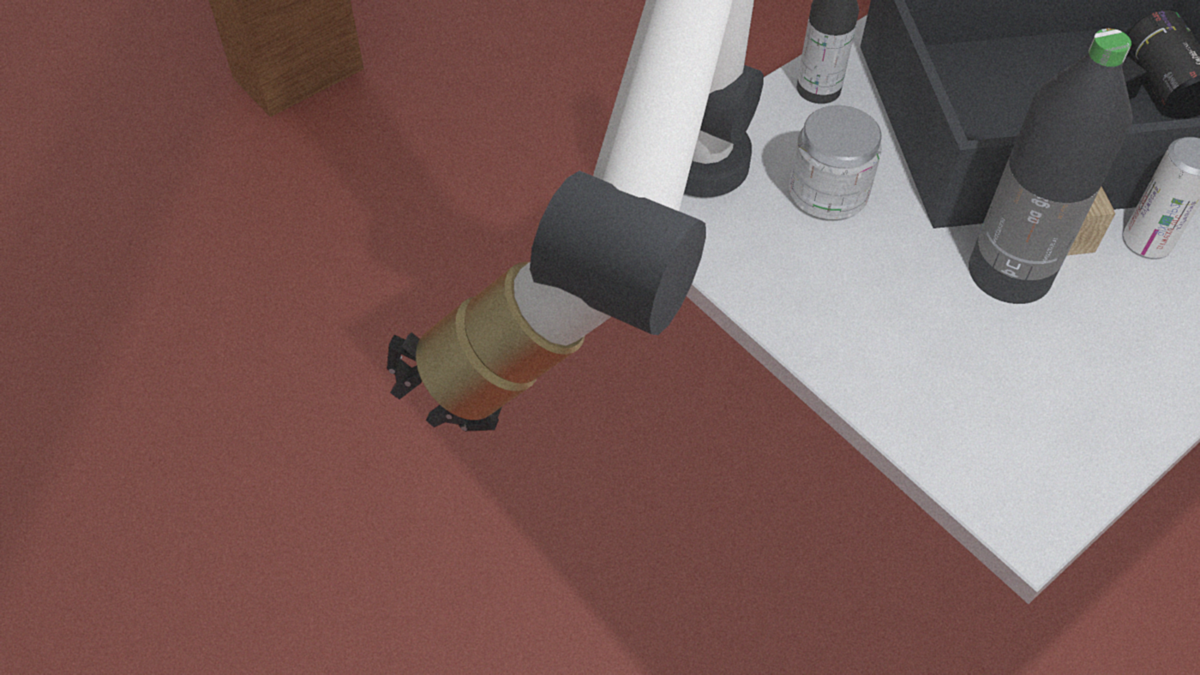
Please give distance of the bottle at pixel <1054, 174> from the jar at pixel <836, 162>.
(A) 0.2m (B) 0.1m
(A)
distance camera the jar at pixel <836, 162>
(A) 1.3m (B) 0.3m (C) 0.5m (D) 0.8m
(A)
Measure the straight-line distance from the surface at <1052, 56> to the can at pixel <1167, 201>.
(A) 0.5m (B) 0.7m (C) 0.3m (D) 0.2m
(C)
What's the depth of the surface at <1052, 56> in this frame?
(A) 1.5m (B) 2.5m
(A)
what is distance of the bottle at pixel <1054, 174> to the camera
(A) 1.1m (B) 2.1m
(A)
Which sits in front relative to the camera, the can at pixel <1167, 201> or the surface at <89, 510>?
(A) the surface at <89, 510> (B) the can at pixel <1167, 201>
(B)
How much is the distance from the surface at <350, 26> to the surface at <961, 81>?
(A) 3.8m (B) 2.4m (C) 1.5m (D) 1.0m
(C)
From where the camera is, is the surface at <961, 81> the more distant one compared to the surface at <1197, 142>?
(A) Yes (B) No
(A)
